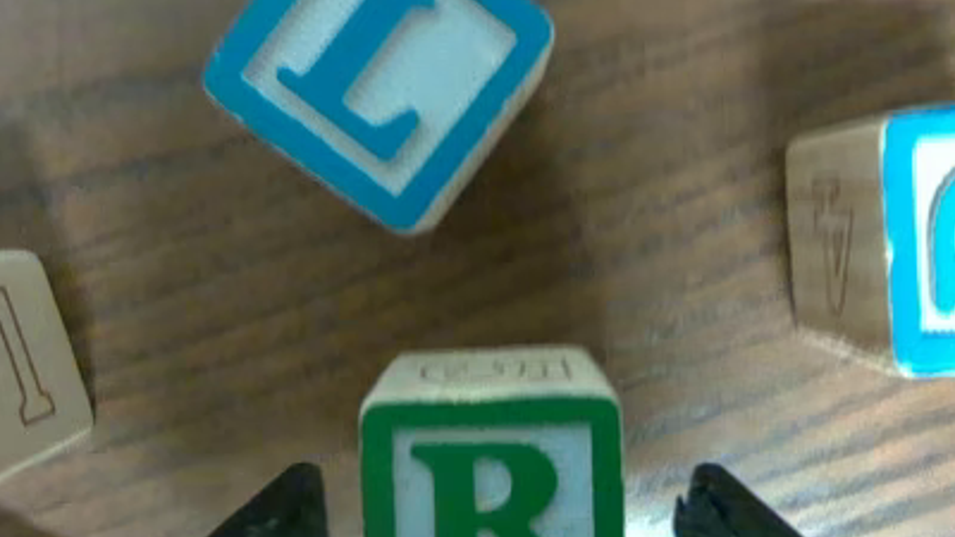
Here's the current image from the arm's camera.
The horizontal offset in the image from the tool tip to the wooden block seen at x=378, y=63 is 1.3 centimeters left.
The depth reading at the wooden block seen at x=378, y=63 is 8.8 centimeters.
